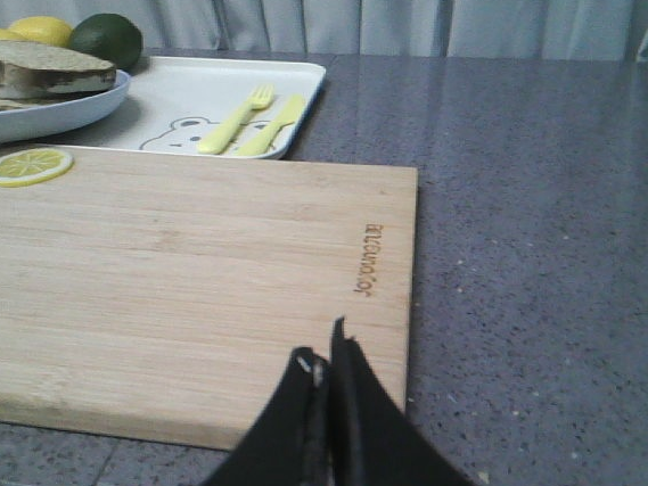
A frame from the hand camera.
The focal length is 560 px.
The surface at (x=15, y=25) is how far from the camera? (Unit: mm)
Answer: 615 mm from the camera.
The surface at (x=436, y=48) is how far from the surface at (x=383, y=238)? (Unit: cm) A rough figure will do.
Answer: That's roughly 48 cm.
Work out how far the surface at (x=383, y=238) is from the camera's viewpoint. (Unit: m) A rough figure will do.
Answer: The camera is 0.32 m from the surface at (x=383, y=238).
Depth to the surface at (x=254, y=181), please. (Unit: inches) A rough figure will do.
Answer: Depth: 15 in.
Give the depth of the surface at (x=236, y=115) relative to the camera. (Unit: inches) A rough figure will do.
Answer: Estimated at 20 in.
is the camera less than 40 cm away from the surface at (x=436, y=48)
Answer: no
